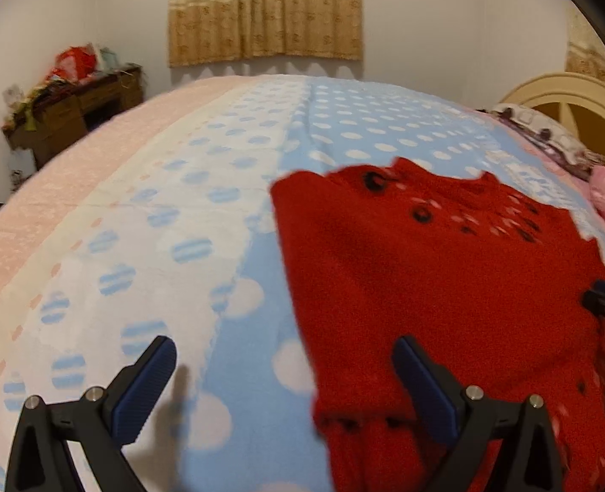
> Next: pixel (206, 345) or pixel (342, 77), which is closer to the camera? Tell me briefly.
Pixel (206, 345).
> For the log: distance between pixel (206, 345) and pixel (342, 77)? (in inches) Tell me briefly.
Looks like 86.5 in.
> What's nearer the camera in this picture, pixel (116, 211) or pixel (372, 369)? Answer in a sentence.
The nearer one is pixel (372, 369).
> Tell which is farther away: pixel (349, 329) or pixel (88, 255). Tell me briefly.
Probably pixel (88, 255).
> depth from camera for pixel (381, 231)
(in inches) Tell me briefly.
Roughly 6.2 in from the viewpoint.
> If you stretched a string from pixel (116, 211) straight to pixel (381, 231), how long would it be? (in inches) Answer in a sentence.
It's about 9.3 in.
